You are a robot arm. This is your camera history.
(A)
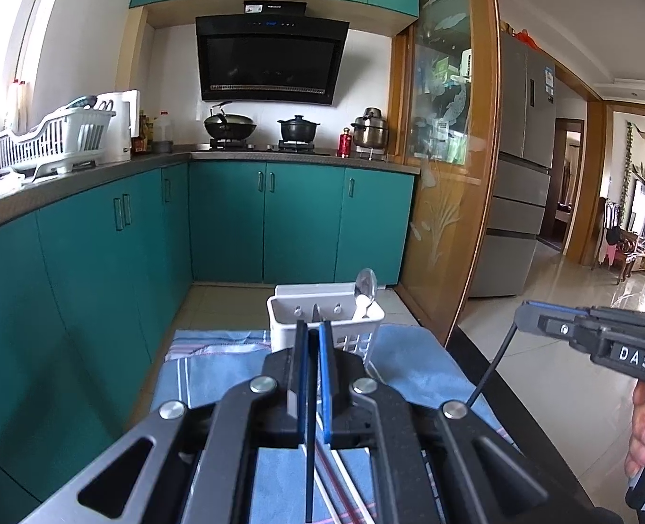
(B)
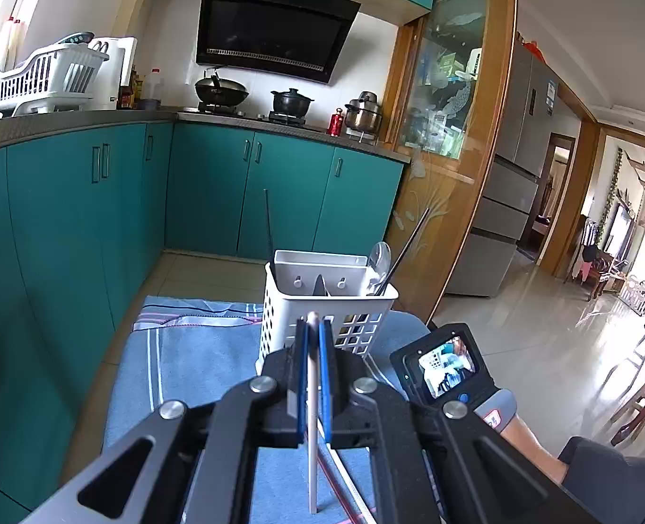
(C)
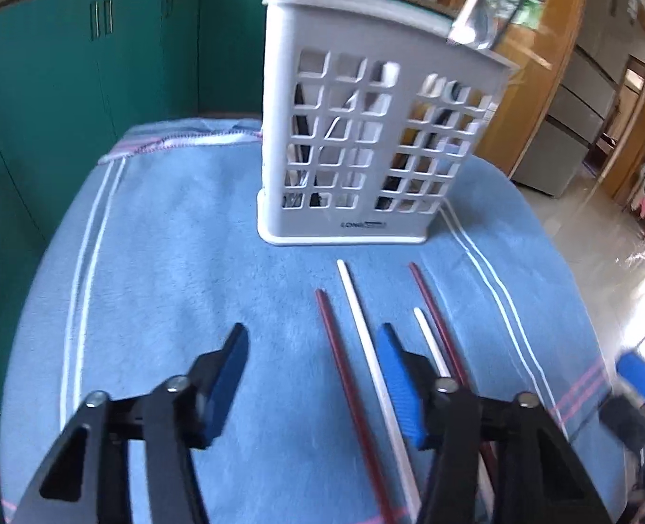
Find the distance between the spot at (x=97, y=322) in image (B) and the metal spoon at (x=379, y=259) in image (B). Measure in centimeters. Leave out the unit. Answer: 83.9
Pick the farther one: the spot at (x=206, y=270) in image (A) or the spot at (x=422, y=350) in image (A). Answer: spot at (x=206, y=270) in image (A)
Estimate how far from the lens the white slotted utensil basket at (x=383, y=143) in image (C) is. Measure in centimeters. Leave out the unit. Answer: 15.2
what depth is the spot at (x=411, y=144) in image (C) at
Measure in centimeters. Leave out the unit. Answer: 15.9
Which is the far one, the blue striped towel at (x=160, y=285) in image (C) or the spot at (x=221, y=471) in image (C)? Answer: blue striped towel at (x=160, y=285) in image (C)
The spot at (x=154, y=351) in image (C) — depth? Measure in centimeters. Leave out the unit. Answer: 14.0
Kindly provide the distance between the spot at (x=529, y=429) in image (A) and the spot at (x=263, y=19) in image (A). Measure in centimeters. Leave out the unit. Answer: 236.1
